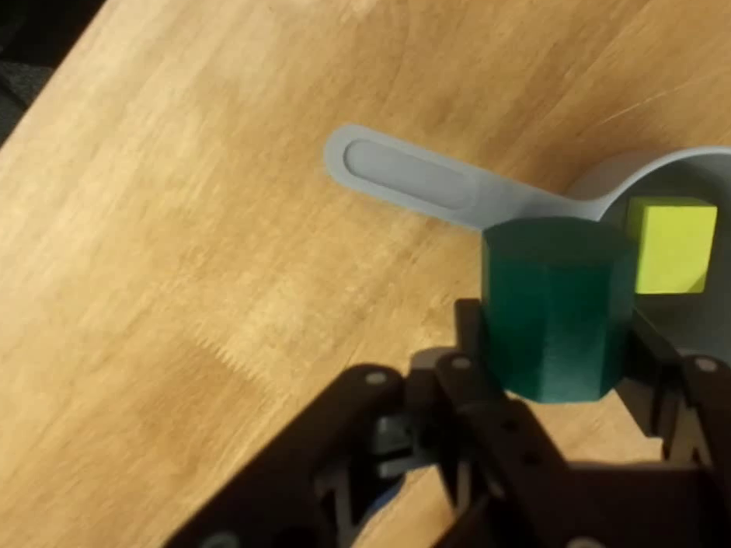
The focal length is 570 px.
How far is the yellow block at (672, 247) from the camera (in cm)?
20.0
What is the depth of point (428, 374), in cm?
13.0
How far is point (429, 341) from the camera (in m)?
0.252
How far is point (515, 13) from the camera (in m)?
0.217
